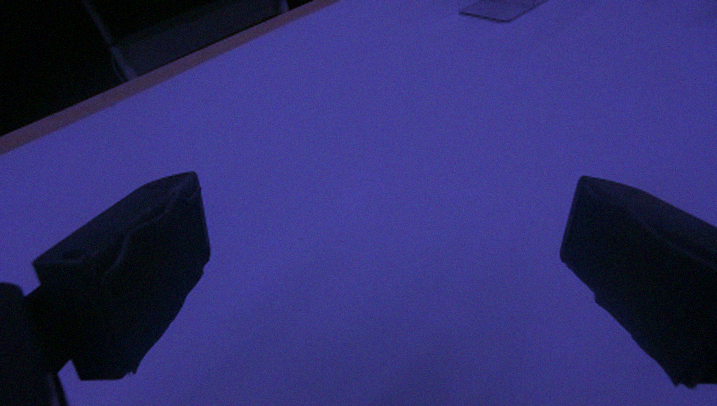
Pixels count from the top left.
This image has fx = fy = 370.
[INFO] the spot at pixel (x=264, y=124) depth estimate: 10.9 inches
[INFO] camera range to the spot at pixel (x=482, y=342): 5.5 inches
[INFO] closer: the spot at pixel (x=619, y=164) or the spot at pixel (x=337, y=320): the spot at pixel (x=337, y=320)
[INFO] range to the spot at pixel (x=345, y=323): 6.0 inches
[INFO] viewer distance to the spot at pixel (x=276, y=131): 10.5 inches
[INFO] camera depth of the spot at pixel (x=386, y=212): 7.7 inches
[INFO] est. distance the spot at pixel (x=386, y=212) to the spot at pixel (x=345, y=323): 2.6 inches
